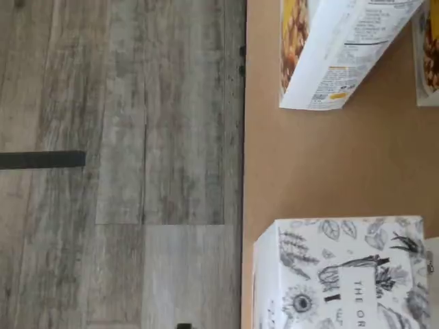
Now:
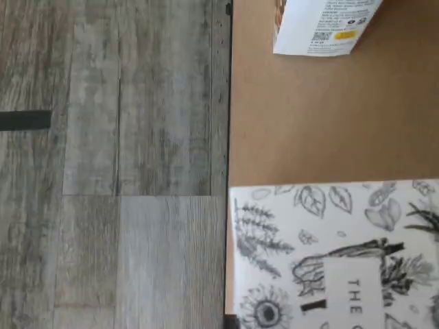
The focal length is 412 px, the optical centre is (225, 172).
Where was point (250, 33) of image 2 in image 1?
[261, 92]
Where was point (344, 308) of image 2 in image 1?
[351, 299]
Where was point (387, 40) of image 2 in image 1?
[371, 98]
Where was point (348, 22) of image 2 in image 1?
[341, 87]
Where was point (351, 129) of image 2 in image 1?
[344, 170]
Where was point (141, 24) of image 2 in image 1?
[164, 78]
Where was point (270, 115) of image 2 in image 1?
[278, 158]
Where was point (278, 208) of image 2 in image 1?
[308, 234]
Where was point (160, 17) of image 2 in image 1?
[180, 72]
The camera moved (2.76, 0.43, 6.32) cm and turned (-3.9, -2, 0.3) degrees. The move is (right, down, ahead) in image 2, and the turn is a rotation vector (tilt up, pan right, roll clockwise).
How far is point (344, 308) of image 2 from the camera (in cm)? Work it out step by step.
Same point in image 1: (351, 299)
Lens distortion: small
Without the rotation = (351, 299) rotated by (3.9, 2, -0.3) degrees = (365, 269)
Shift in y = 269 - 308 = -39 px
Pixels from centre = 269 - 172 = 97 px
Depth = (focal length * move down - pixels from centre * move ahead) / shift = (412 * 0.43 - 97 * 6.32) / (-39) = (177.16 - 613.04) / (-39) = -435.88 / (-39) = 11.2 cm
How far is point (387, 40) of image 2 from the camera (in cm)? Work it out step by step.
Same point in image 1: (371, 98)
Lens distortion: small
Without the rotation = (371, 98) rotated by (3.9, 2, -0.3) degrees = (389, 67)
Shift in y = 67 - 40 = 27 px
Pixels from centre = 67 - 172 = -105 px
Depth = (focal length * move down - pixels from centre * move ahead) / shift = (412 * 0.43 - (-105) * 6.32) / 27 = (177.16 - (-663.6)) / 27 = 840.76 / 27 = 31.1 cm
